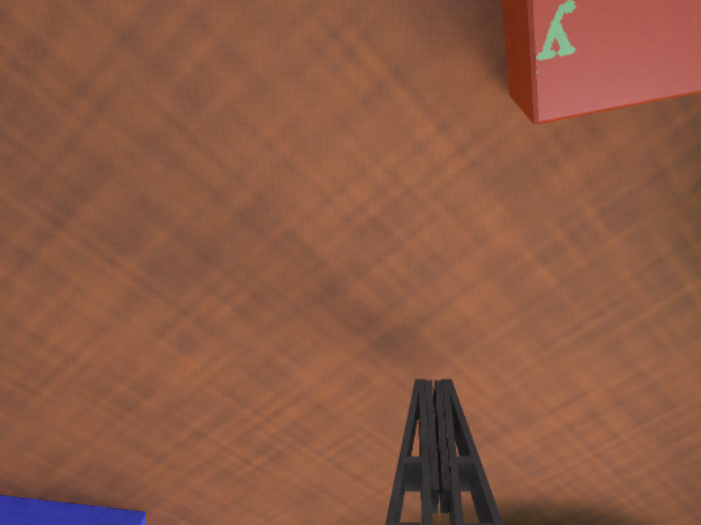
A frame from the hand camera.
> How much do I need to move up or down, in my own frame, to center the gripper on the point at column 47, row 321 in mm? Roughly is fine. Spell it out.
Up twenty-two millimetres
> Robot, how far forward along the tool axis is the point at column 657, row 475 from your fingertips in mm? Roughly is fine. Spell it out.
Fifteen millimetres
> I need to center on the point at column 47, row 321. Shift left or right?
Left
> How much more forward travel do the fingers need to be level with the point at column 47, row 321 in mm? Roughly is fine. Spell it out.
Seven millimetres
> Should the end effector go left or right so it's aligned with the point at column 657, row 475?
Right
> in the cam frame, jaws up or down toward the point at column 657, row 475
Down
